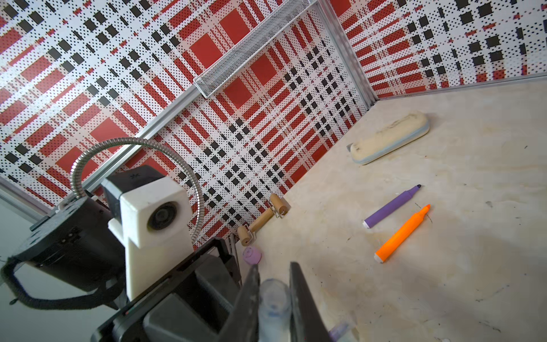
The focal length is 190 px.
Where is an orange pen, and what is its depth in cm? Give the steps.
Pixel: (402, 237)
Endpoints: (376, 261), (429, 204)
Apparent size = √((429 − 376)² + (261 − 204)²) = 78 px
Physical size ≈ 12.4 cm
Distance from the camera = focal length × physical size ÷ apparent size = 190 × 12.4 ÷ 78 = 30.2 cm
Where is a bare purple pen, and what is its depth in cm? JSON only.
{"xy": [390, 205], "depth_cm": 35.8}
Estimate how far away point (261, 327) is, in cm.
6.2
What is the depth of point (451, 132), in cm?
39.9
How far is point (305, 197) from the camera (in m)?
0.574
